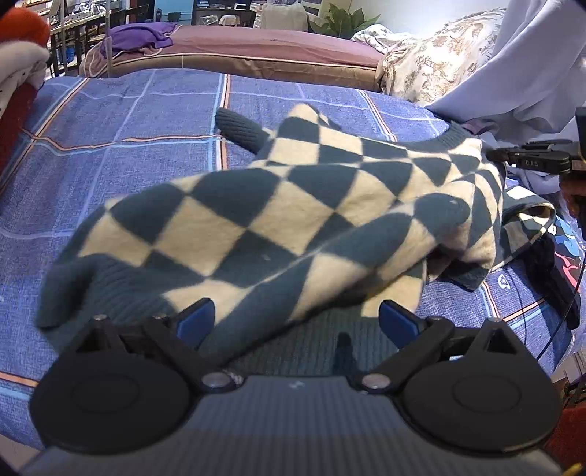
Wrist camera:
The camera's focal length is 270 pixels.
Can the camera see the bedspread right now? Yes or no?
Yes

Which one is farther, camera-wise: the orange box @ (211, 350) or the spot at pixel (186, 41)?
No orange box visible

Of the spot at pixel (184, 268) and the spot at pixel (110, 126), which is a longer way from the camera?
The spot at pixel (110, 126)

